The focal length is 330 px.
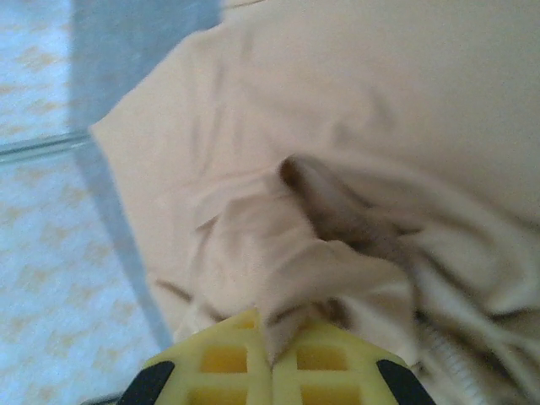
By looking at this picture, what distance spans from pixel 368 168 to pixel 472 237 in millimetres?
48

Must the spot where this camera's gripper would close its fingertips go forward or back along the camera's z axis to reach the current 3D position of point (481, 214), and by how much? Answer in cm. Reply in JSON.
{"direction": "forward", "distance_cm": 2.2}

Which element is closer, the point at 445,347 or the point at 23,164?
the point at 445,347

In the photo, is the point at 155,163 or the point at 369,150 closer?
the point at 369,150

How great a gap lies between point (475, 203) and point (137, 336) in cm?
77.0

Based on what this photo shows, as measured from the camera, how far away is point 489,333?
126 millimetres

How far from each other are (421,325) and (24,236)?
78.5 centimetres

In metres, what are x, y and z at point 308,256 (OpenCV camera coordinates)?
(0.009, 0.015, 0.085)

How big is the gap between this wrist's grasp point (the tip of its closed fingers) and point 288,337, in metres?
0.022

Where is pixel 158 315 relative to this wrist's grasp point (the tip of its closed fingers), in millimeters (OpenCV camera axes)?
(-213, 177, 511)

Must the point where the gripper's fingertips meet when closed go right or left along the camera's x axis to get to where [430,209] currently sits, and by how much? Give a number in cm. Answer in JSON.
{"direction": "right", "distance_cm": 6.1}

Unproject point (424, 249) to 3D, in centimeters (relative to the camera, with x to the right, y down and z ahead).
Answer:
(6.2, 2.0, 13.6)

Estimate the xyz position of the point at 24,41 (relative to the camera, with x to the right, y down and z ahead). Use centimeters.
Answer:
(-34.8, -22.0, 45.6)

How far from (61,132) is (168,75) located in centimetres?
59.1

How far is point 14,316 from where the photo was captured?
62.8 centimetres

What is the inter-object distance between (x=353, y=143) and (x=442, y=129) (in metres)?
0.039

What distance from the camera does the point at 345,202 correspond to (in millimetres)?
156

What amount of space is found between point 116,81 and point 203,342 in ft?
1.205

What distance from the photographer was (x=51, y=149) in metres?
0.725

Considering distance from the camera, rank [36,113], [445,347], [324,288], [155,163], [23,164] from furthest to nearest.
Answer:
[23,164]
[36,113]
[155,163]
[445,347]
[324,288]

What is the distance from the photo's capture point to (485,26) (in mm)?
99

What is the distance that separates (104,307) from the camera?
706mm

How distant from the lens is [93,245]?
73.3cm

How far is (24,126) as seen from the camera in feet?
2.104

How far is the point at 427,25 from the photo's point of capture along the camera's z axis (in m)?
0.111

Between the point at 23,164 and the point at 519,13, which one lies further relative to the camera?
the point at 23,164

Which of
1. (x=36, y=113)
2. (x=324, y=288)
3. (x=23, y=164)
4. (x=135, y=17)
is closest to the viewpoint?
(x=324, y=288)
